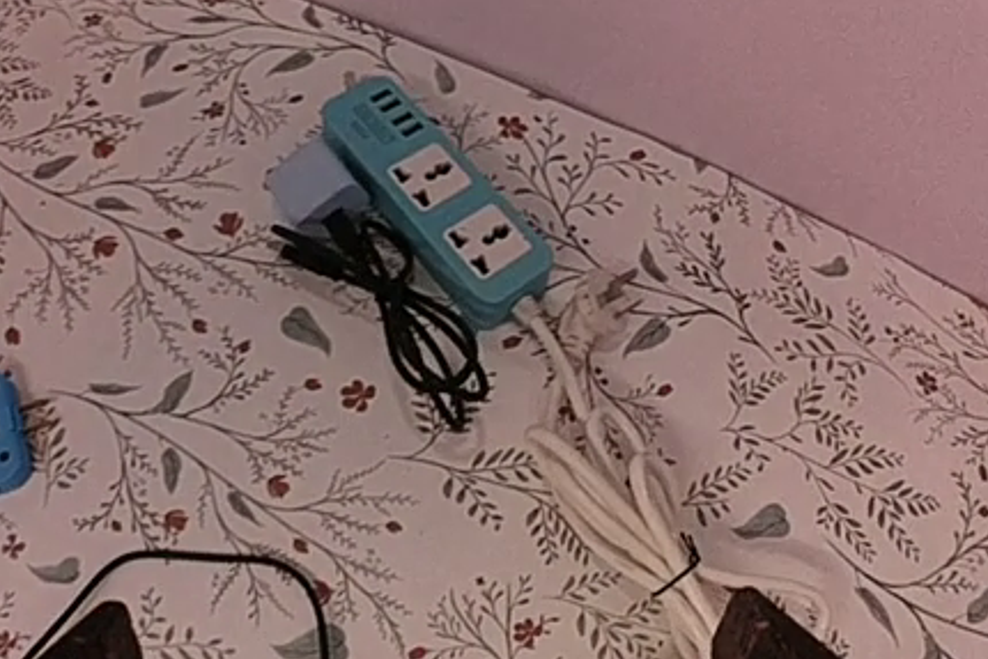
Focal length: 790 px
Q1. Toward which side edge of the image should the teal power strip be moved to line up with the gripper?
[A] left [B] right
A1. [A]

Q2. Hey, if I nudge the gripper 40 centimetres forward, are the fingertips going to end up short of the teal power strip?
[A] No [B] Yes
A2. [A]

